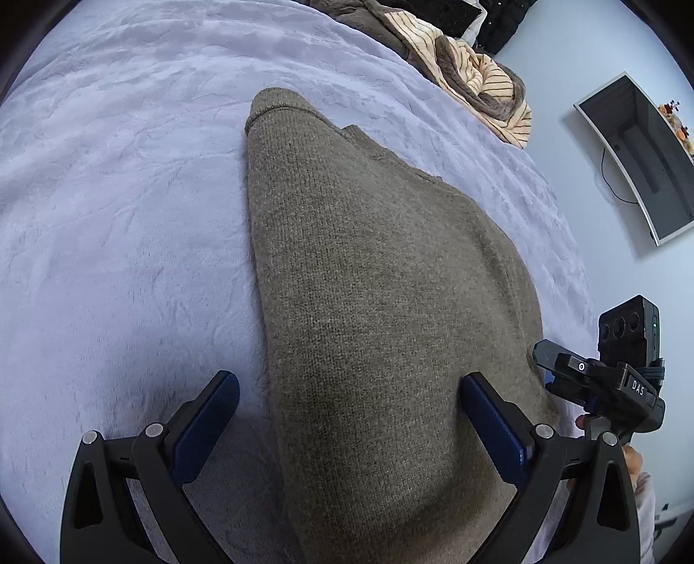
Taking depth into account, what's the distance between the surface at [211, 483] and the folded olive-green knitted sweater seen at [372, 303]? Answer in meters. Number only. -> 0.095
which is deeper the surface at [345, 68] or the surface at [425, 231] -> surface at [345, 68]
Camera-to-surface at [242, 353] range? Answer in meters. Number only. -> 0.103
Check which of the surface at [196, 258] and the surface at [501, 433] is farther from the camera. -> surface at [196, 258]
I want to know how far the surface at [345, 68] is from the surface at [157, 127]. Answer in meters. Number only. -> 0.195
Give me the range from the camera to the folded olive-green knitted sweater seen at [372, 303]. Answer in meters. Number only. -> 0.084
